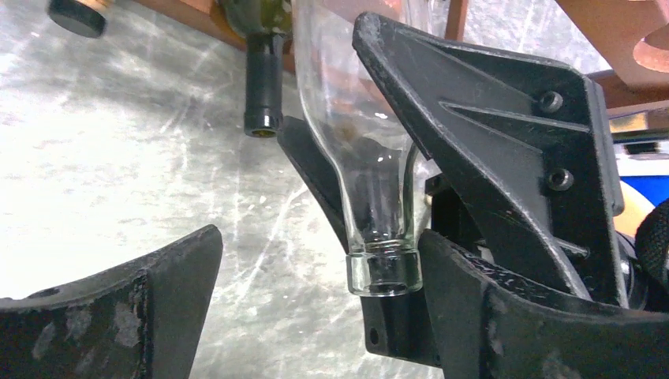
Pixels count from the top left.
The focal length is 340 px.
Q1. What distance separates the spot at (336, 159) from the camera?
A1. Measured from the camera, the spot at (336, 159) is 134 millimeters away.

Q2. Distance, the spot at (136, 172) to the spot at (87, 193)?
A2. As the crow flies, the spot at (136, 172) to the spot at (87, 193) is 36 millimeters.

Q3. Not the pixel distance, the real one: how far is the spot at (323, 197) from the spot at (336, 159)?
A3. In the real scene, the spot at (323, 197) and the spot at (336, 159) are separated by 28 millimeters, point to point.

Q4. Seen from the camera, which is farther off, the spot at (443, 358) or the spot at (87, 193)?
A4. Out of the spot at (443, 358) and the spot at (87, 193), the one further from the camera is the spot at (87, 193).

Q5. In this image, is the spot at (136, 172) over 400 millimeters away from the camera? (yes/no)
A5. No.

Q6. From the viewpoint of this shot, is the spot at (407, 54) under 130 millimeters away? (yes/no)
A6. Yes.

Q7. Estimate depth: the spot at (564, 317).
A7. The spot at (564, 317) has a depth from the camera of 55 millimeters.

Q8. Looking at this photo, what's the depth of the spot at (323, 197)?
A8. The distance between the lens and the spot at (323, 197) is 157 millimeters.

